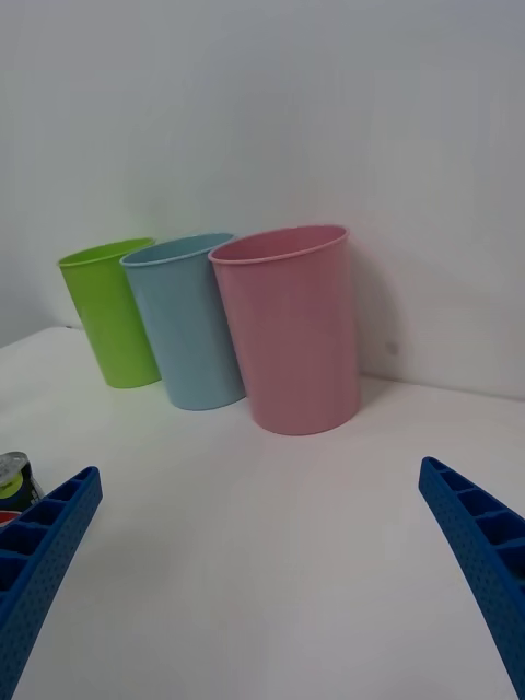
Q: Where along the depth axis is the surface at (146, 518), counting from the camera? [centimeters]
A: 44.2 centimeters, roughly.
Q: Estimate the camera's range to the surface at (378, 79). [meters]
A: The surface at (378, 79) sits about 0.447 meters away.
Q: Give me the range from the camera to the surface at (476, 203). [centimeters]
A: Around 44.5 centimeters.
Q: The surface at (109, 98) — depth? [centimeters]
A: Close to 68.1 centimeters.
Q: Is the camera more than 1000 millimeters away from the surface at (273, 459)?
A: No
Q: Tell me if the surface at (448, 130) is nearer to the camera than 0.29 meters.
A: No
